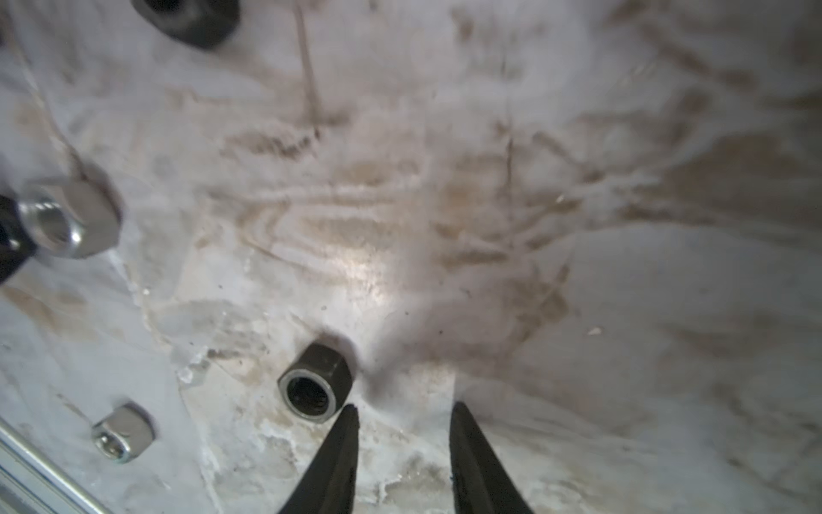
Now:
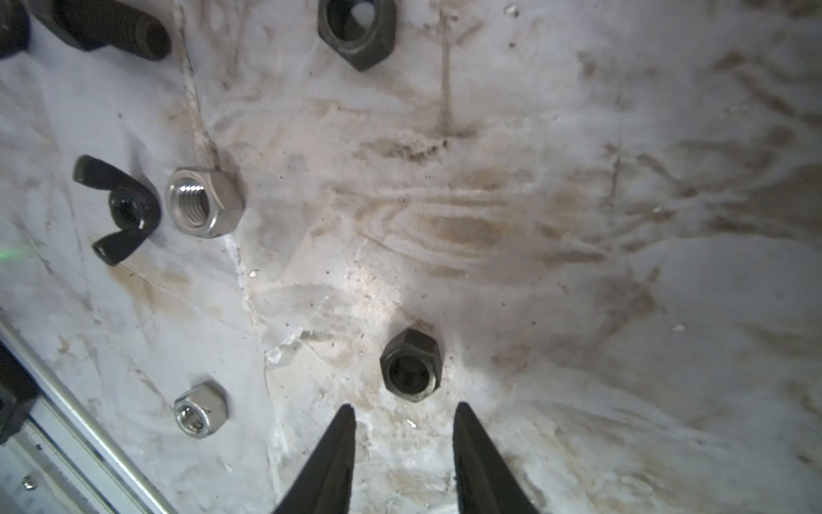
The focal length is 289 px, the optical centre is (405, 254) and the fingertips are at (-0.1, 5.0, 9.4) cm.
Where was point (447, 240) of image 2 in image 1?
[337, 245]
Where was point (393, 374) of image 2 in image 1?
[292, 396]
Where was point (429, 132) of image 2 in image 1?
[297, 120]
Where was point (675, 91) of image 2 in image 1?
[569, 51]
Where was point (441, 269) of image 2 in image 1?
[336, 277]
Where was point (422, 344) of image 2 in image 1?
[320, 362]
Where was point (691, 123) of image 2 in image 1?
[590, 91]
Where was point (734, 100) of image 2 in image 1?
[639, 58]
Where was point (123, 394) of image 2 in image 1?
[51, 418]
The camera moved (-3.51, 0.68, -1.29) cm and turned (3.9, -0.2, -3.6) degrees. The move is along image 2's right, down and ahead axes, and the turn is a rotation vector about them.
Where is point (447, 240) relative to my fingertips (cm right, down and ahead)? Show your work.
Match in image 1: (337, 245)
Lens distortion: small
With the camera's turn undone = (337, 245) rotated by (-3.9, 0.2, 3.6) degrees = (338, 260)
Parallax in x = 338 - 447 = -109 px
Pixels from centre = 338 - 405 = -67 px
Depth = (focal length × move right - pixels from centre × move ahead) / parallax = (289 × (-3.51) - (-67) × (-1.29)) / (-109) = (-1014.39 - 86.43) / (-109) = -1100.82 / (-109) = 10.1 cm
Right of the camera = (x - centre x) × depth / focal length = (447 - 405) × 10.1 / 289 = 1.5 cm
Down from the camera = (y - centre y) × depth / focal length = (240 - 254) × 10.1 / 289 = -0.5 cm
From the fingertips = (right, down, depth) - fingertips = (1.5, -0.5, 10.1) - (-0.1, 5.0, 9.4) = (1.6, -5.5, 0.7) cm
Between the fingers? no
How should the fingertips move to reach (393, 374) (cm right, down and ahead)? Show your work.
Match in image 1: (292, 396)
Lens distortion: small
With the camera's turn undone = (292, 396) rotated by (-3.9, 0.2, 3.6) degrees = (279, 413)
Parallax in x = 279 - 393 = -114 px
Pixels from centre = 279 - 405 = -126 px
Depth = (focal length × move right - pixels from centre × move ahead) / parallax = (289 × (-3.51) - (-126) × (-1.29)) / (-114) = (-1014.39 - 162.54) / (-114) = -1176.93 / (-114) = 10.3 cm
Right of the camera ≈ -0.4 cm
Down from the camera ≈ 4.0 cm
From the fingertips = (right, down, depth) - fingertips = (-0.4, 4.0, 10.3) - (-0.1, 5.0, 9.4) = (-0.3, -1.0, 0.9) cm
Between the fingers? maybe
